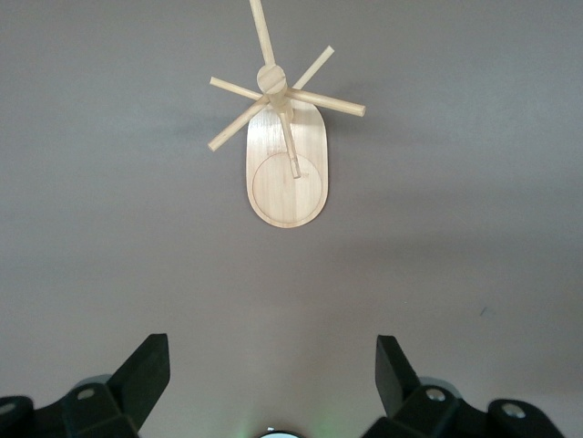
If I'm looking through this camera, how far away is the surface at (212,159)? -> Looks like 61 centimeters.
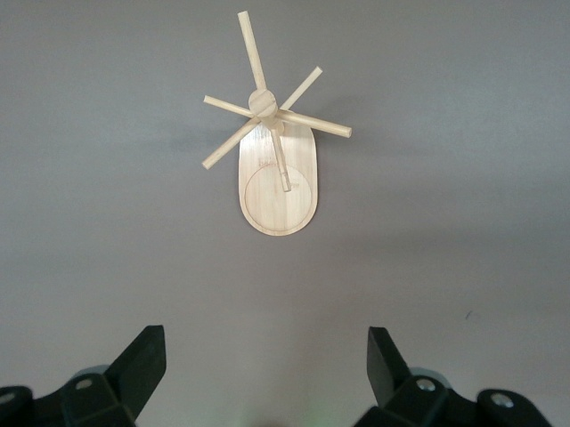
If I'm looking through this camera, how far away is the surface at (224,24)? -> Looks like 57 centimeters.
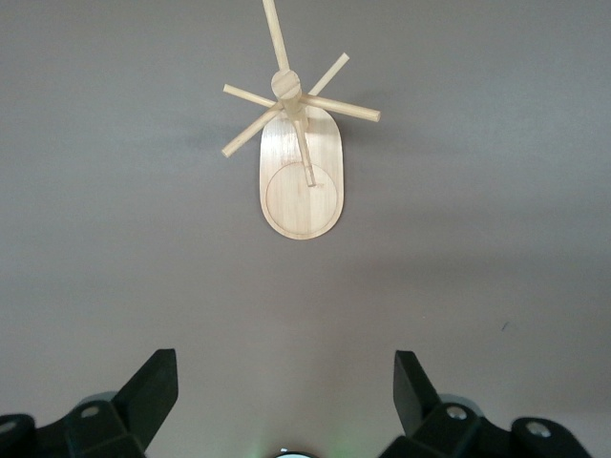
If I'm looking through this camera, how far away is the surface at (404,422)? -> Looks like 13 centimeters.
